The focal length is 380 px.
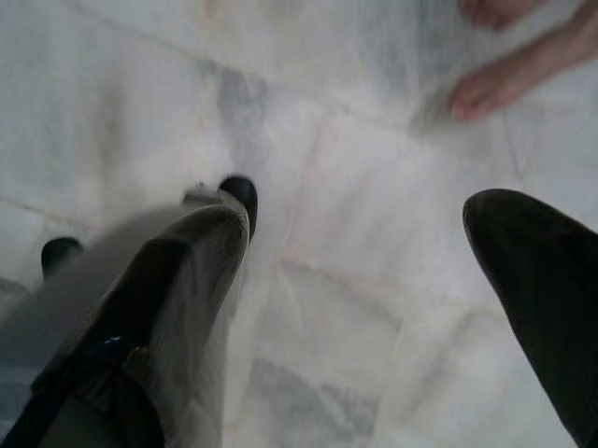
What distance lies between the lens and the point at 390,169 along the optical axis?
66.2 centimetres

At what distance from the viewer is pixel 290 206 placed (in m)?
0.646

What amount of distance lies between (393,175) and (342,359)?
0.344m

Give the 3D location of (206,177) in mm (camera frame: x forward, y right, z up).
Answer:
(623, -156, 64)

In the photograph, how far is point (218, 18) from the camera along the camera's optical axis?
0.600m

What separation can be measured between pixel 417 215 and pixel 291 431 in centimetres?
45.3

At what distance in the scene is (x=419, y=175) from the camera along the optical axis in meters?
0.670

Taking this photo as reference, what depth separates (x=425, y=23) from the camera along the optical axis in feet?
2.105

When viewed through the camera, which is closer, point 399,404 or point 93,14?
point 93,14

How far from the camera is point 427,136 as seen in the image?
0.664 metres

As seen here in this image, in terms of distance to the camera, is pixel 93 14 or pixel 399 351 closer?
pixel 93 14

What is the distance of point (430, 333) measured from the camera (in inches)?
27.92

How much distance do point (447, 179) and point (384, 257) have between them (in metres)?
0.176

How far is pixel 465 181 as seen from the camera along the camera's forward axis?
2.236ft

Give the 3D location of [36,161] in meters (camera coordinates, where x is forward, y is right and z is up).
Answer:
(0.589, -0.411, 0.087)

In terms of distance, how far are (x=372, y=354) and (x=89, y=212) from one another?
1.780 feet

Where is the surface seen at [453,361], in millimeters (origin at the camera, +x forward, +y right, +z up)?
(722, 288, -275)

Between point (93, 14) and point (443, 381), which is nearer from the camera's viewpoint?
point (93, 14)

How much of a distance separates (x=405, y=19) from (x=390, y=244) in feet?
1.248

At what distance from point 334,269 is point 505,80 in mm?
392

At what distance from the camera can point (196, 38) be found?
599 millimetres
